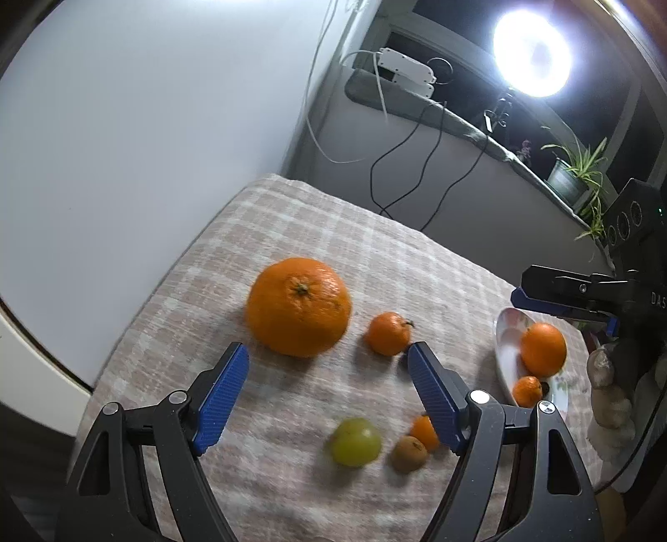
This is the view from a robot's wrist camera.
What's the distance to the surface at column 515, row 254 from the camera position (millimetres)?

about 630 millimetres

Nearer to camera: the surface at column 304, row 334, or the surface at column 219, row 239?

the surface at column 304, row 334

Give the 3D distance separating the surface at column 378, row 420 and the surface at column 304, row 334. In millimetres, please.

about 87 millimetres

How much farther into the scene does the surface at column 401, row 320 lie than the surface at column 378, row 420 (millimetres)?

about 39 millimetres

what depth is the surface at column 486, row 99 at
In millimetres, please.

about 487 millimetres

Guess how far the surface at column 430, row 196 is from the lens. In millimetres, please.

about 575 millimetres

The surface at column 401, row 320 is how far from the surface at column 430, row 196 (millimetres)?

about 480 millimetres

